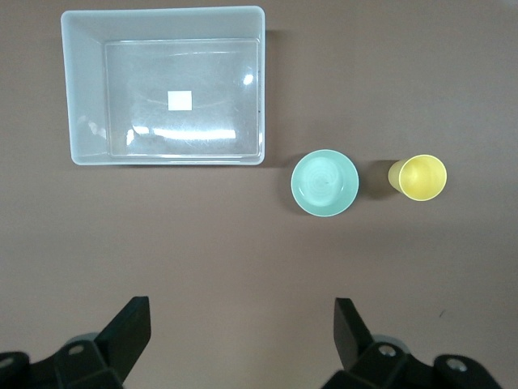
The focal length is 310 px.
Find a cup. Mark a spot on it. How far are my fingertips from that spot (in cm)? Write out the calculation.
Where the fingertips would meet: at (241, 316), depth: about 16.4 cm
Cup: at (422, 177), depth: about 55.7 cm
Ahead = object depth - fingertip depth = 55.7 - 16.4 = 39.3 cm
Right of the fingertips: about 29.8 cm
Down from the fingertips: about -9.8 cm
Distance = sqrt(ahead^2 + right^2 + down^2) = sqrt(39.3^2 + 29.8^2 + (-9.8)^2) = 50.3 cm
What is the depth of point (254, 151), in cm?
59.6
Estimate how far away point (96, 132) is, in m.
0.571
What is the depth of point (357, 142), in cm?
58.9
